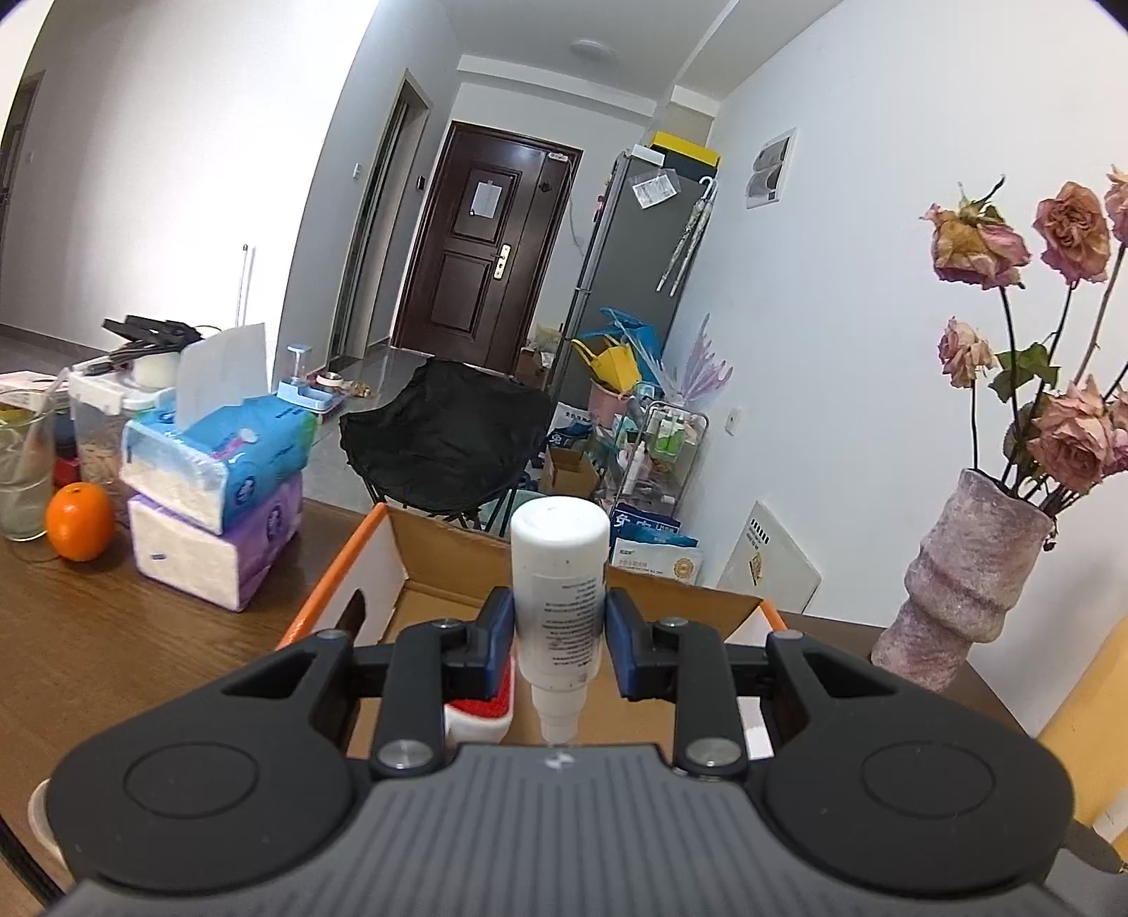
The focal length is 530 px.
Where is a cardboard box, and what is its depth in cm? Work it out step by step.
Position in the image: (569, 475)
Endpoints: (544, 470), (598, 477)
Apparent span = √((598 − 544)² + (477 − 470)²) = 54 px
Real span ≈ 23.8 cm
Depth = focal length × real span / apparent span = 530 × 23.8 / 54 = 233.6 cm
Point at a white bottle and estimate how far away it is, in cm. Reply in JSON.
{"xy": [562, 536], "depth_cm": 12.1}
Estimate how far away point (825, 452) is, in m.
1.162
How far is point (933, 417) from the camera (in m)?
0.813
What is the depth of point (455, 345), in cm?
439.5
